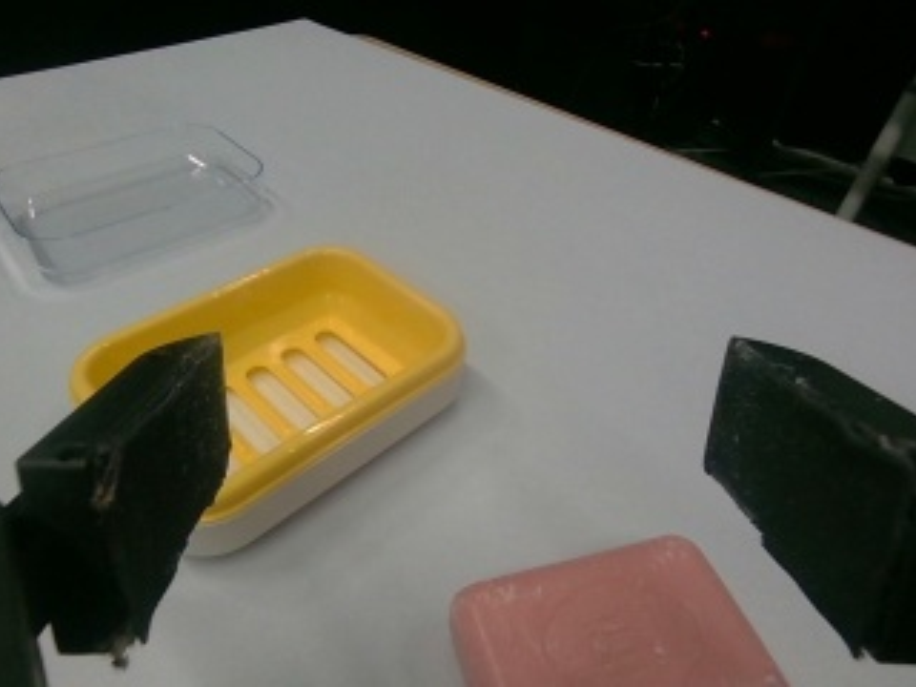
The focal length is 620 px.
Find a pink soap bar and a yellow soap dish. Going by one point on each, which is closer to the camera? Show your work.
Pink soap bar: pixel (622, 616), depth ~ 16.3 cm
Yellow soap dish: pixel (344, 350), depth ~ 26.9 cm
Depths: 16.3 < 26.9
Answer: pink soap bar
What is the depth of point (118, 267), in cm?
32.5
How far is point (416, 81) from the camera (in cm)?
54.9
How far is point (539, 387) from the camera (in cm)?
26.9
